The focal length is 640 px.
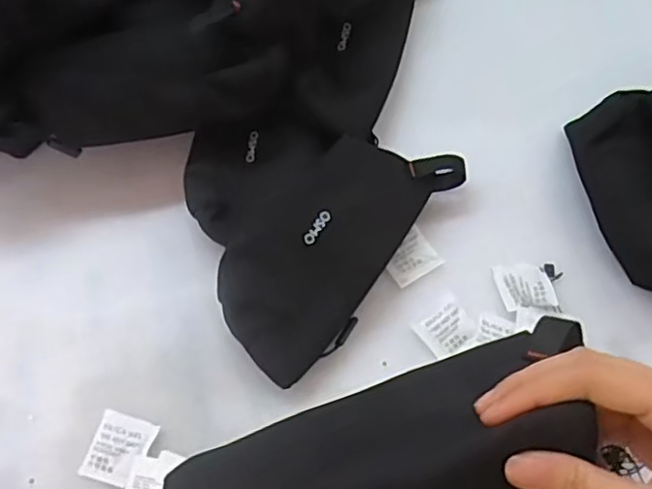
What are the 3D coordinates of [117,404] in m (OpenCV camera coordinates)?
(-0.138, 0.106, 0.427)

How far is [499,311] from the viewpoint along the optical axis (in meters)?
0.452

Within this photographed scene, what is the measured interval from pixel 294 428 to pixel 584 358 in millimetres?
140

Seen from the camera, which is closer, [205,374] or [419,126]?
[205,374]

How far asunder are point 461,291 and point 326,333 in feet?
0.343

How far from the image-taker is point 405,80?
0.557m

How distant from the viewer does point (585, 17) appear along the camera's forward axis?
60.3cm

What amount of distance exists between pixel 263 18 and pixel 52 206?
0.217 m

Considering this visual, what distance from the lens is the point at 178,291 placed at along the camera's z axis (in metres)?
0.462

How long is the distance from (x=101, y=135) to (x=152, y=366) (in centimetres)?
17.5

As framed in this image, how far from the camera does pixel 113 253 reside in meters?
0.477

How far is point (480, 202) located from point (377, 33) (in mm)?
176

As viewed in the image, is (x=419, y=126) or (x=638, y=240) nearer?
(x=638, y=240)

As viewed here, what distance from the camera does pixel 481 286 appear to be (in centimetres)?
46.4

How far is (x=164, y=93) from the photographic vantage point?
19.39 inches

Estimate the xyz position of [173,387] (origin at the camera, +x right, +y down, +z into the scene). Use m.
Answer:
(-0.103, 0.097, 0.433)

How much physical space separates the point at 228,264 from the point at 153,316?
7.5cm

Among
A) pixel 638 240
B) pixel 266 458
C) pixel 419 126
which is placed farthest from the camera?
pixel 419 126

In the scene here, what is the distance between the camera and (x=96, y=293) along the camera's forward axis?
0.463m

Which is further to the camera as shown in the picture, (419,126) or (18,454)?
(419,126)

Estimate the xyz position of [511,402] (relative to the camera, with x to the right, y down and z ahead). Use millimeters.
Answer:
(76, 64, 260)

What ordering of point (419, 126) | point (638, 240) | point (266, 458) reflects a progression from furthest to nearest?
point (419, 126) → point (638, 240) → point (266, 458)

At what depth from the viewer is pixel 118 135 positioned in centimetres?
48.1
